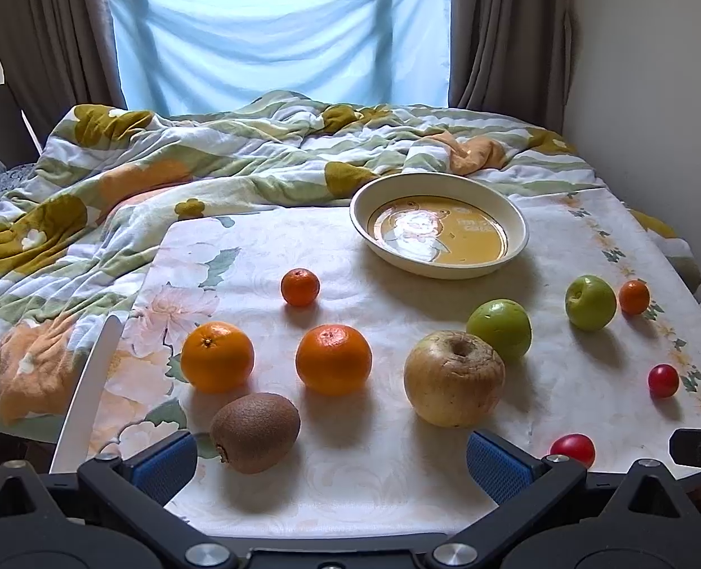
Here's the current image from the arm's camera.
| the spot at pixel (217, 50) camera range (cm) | 139.8 |
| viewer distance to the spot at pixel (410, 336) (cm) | 36.2 |
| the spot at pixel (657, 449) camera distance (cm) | 26.3 |
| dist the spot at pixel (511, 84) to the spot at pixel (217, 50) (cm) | 112.5 |
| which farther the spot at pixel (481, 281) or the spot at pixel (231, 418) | spot at pixel (481, 281) |
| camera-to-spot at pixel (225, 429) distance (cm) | 25.2 |
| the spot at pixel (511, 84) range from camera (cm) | 140.7 |
